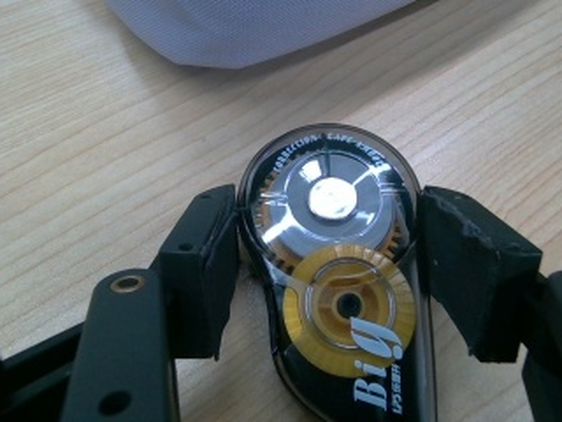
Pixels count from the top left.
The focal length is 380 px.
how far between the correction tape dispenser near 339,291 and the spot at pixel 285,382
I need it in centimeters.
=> 2.5cm
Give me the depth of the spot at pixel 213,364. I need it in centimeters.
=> 9.7cm
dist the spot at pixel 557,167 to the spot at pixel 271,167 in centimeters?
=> 9.4cm
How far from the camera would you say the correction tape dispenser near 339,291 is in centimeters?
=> 8.0cm
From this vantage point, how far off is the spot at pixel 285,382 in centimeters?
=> 8.5cm
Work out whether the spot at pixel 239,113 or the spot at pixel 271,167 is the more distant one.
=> the spot at pixel 239,113
